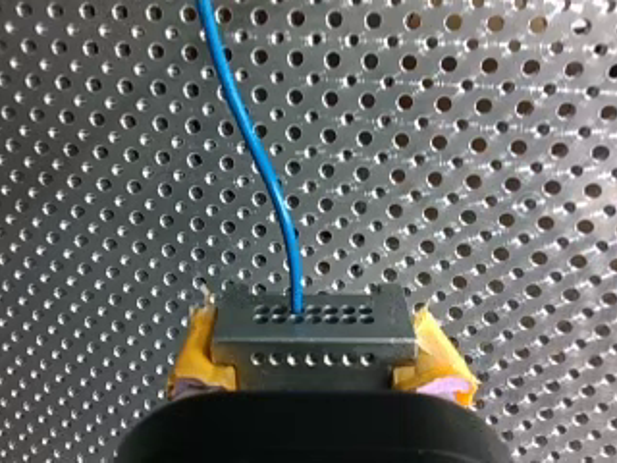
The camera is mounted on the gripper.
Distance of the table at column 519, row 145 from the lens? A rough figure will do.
31 centimeters
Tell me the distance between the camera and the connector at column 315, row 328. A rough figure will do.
13 centimeters
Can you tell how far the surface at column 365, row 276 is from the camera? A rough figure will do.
35 centimeters
